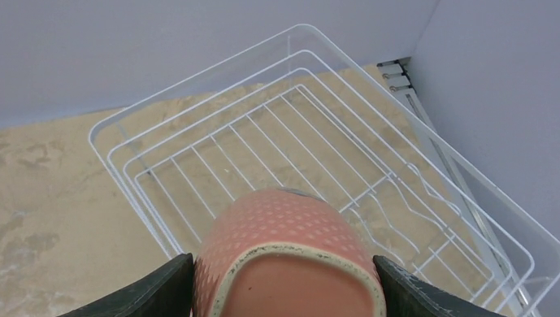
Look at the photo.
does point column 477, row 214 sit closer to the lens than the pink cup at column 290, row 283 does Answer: nope
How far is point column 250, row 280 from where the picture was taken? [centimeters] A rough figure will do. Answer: approx. 10 centimeters
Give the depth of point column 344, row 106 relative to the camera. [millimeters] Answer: approx. 551 millimeters
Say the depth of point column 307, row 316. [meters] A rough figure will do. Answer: approx. 0.10 meters
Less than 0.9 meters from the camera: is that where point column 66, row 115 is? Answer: yep
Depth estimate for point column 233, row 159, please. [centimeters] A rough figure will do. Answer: approx. 49 centimeters
